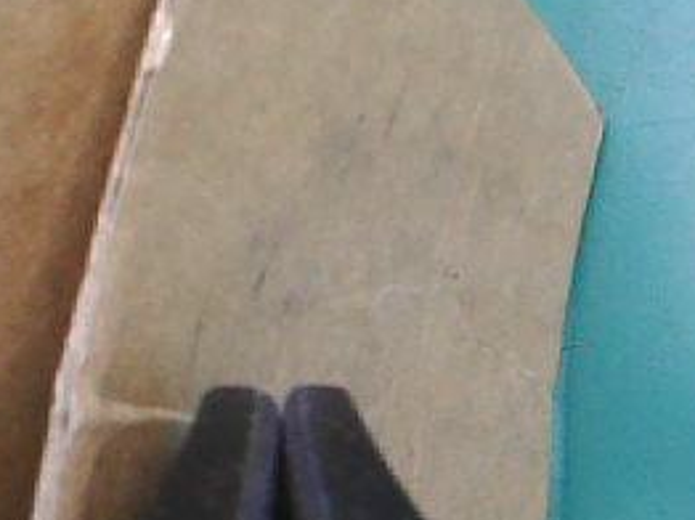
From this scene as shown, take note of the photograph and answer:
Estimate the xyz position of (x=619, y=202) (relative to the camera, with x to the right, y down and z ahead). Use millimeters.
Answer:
(56, -12, 274)

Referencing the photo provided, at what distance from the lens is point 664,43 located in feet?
0.899

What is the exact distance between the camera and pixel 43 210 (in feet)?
0.351

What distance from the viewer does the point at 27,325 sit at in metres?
0.110

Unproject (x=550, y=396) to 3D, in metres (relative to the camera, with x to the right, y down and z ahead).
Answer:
(0.039, 0.026, 0.258)

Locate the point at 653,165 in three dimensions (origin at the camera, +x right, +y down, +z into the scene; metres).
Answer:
(0.062, -0.020, 0.273)

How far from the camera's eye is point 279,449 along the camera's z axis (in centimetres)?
10.6

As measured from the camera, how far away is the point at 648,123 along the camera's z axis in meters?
0.273

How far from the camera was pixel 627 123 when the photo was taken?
0.275 metres

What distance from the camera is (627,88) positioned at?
27.6cm

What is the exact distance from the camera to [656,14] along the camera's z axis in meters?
0.275

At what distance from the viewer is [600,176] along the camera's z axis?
0.276m
